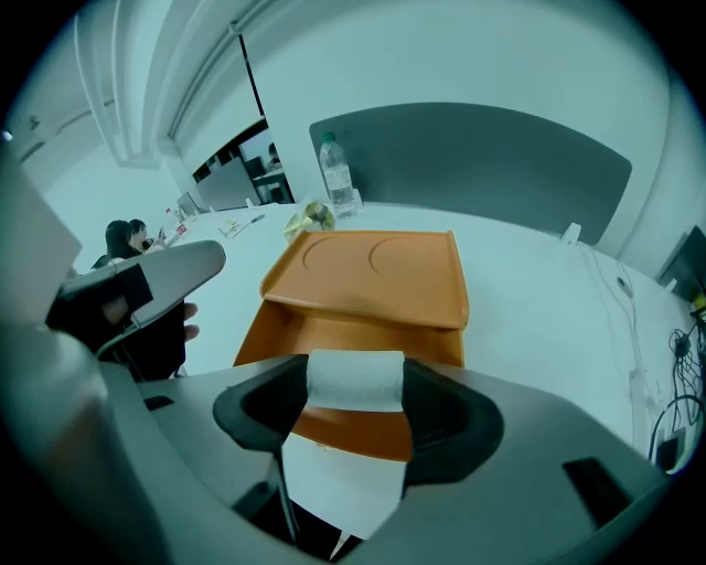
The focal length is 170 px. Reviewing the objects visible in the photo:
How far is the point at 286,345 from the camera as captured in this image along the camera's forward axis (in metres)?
0.230

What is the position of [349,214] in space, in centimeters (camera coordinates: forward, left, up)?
(46.4, 1.4, 18.3)

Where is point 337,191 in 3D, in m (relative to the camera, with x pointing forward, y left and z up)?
(0.409, 0.045, 0.228)

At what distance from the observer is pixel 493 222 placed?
343 millimetres

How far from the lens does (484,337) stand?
18.9 cm

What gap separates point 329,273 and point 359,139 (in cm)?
36.5

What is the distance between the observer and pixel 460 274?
0.539 feet

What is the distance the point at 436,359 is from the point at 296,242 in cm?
27.1

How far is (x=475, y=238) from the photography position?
0.317m

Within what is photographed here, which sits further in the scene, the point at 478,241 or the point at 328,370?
the point at 478,241

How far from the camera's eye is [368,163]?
1.283ft

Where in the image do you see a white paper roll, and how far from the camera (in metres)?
[353,382], 0.085 metres

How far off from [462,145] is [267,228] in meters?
0.613

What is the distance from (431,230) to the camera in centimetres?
36.5

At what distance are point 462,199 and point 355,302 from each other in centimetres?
38.7

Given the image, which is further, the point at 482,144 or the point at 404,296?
the point at 482,144

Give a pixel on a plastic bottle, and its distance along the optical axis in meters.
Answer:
[337, 177], 0.380 meters

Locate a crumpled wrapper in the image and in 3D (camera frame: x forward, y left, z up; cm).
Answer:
(309,217), at (36.2, 10.1, 13.7)

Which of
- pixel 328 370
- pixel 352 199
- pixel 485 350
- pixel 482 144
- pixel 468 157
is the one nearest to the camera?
pixel 328 370

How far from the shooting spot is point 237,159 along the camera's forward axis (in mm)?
553

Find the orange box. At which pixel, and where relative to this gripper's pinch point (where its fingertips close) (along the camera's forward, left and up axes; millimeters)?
[371, 287], offset (89, -27, 42)
